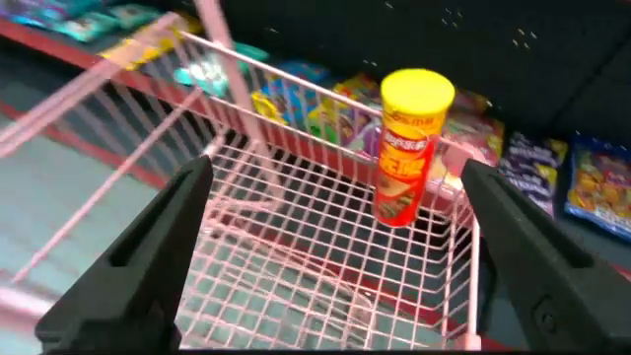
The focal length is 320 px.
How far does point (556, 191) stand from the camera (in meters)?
0.635

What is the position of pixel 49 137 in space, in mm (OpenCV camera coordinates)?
(-1089, -189, 1283)

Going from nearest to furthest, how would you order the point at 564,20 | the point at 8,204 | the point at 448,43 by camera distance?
the point at 564,20
the point at 448,43
the point at 8,204

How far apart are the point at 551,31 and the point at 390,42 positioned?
1.011ft

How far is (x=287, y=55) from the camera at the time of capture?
869 millimetres

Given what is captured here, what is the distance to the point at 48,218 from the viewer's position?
109.3 centimetres

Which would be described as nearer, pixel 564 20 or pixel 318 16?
pixel 564 20

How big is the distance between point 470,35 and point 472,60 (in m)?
0.058

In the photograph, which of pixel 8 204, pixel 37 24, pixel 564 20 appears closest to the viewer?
pixel 564 20

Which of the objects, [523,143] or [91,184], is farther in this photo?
[91,184]

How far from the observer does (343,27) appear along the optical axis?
2.494ft

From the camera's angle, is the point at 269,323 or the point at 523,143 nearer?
the point at 523,143

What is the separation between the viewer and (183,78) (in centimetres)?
73.6

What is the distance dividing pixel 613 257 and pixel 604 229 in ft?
0.179

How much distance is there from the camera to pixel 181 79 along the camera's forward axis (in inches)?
29.00

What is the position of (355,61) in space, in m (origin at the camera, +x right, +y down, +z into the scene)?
(0.098, -0.311, 0.812)

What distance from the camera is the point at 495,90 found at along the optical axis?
72.2 centimetres

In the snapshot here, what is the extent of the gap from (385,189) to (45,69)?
167.6 centimetres

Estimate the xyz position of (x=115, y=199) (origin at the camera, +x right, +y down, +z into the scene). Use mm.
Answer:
(-726, 57, 1142)

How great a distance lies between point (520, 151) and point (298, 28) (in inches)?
23.61

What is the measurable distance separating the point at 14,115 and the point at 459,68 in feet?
5.324

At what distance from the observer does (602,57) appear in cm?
59.8

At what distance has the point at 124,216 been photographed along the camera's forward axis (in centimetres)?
110.5
